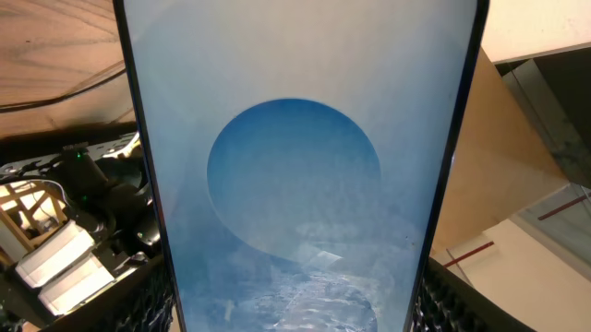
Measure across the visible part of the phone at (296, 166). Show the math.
True size ~ 8.0 cm
Endpoints: (147, 166), (450, 166)
Size in pixels = 450 - 147 = 303 px
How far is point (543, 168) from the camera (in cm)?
82.6
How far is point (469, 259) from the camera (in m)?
2.843
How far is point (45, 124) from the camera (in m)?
0.382
